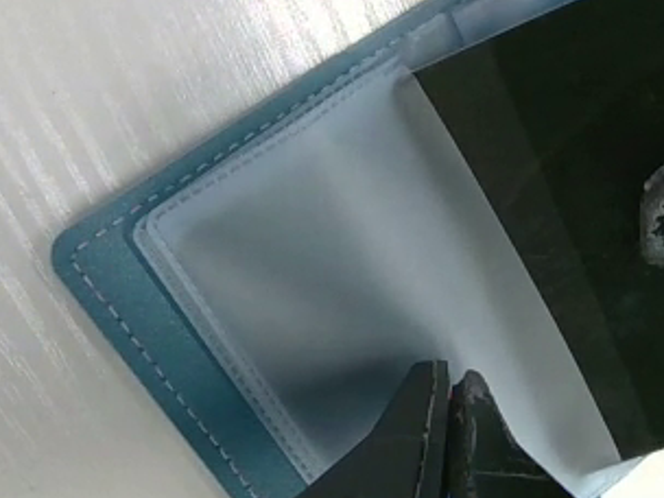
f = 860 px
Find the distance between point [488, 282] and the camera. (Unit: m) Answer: 0.16
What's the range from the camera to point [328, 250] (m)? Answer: 0.15
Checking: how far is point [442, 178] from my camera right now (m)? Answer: 0.15
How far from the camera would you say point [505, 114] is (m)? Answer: 0.15
